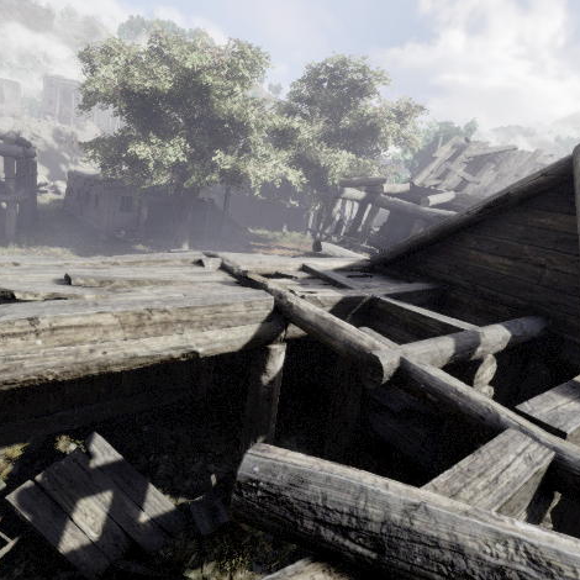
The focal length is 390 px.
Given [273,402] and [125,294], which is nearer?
[125,294]

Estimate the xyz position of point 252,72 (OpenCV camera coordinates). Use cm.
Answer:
(-174, -1027, 1803)

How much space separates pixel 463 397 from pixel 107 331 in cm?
408

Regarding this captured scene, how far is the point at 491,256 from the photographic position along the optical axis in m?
8.14

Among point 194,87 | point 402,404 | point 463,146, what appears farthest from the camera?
point 463,146

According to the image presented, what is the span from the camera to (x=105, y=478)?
279 inches

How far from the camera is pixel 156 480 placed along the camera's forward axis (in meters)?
7.82

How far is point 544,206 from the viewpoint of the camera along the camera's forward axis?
23.8ft

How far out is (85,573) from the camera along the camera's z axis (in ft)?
20.2

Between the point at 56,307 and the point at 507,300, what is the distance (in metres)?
7.84

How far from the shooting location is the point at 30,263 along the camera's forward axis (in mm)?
6374

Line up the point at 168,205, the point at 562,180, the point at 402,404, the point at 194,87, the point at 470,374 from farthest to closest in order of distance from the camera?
1. the point at 168,205
2. the point at 194,87
3. the point at 402,404
4. the point at 562,180
5. the point at 470,374

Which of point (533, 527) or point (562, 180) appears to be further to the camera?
point (562, 180)

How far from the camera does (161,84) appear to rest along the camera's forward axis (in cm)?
1711

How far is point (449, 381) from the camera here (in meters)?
4.24

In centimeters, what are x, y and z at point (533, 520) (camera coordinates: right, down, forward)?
(201, 188, 326)

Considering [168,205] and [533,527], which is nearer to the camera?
[533,527]

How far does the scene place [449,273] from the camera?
8964mm

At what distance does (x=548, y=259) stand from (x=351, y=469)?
6904 mm

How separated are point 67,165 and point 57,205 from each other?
9.18 meters

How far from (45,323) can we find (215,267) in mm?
3683

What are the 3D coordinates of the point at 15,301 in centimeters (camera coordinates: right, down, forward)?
(-331, 12, 499)

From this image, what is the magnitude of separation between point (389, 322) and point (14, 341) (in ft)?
18.0
